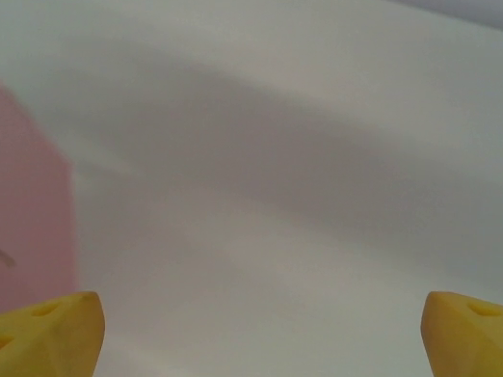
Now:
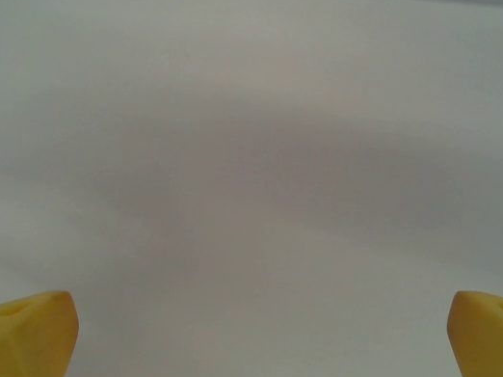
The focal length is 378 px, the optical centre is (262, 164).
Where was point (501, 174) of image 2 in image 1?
[456, 156]
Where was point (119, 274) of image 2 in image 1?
[128, 214]
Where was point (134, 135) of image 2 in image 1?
[142, 93]
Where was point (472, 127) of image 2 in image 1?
[438, 118]
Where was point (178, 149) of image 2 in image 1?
[185, 110]
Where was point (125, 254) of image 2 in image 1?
[134, 197]
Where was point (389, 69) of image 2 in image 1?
[375, 62]
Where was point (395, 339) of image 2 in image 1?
[365, 277]
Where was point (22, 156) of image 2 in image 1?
[28, 101]
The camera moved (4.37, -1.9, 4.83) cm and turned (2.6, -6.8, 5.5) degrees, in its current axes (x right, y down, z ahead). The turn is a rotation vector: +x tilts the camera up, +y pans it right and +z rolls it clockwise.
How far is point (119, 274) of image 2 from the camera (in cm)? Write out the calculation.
Same point in image 1: (128, 214)
Lens distortion: small
With the camera's turn undone = (128, 214) rotated by (-2.6, 6.8, -5.5) degrees = (182, 240)
Shift in x = 182 - 119 = 63 px
Pixels from centre = 182 - 262 = -80 px
Depth = (focal length · move right - pixels from centre · move ahead) / shift = (378 · 4.37 - (-80) · 4.83) / 63 = (1651.86 - (-386.4)) / 63 = 2038.26 / 63 = 32.4 cm
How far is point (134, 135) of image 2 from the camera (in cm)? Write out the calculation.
Same point in image 1: (142, 93)
Lens distortion: small
With the camera's turn undone = (142, 93) rotated by (-2.6, 6.8, -5.5) degrees = (185, 122)
Shift in x = 185 - 134 = 51 px
Pixels from centre = 185 - 262 = -77 px
Depth = (focal length · move right - pixels from centre · move ahead) / shift = (378 · 4.37 - (-77) · 4.83) / 51 = (1651.86 - (-371.91)) / 51 = 2023.77 / 51 = 39.7 cm
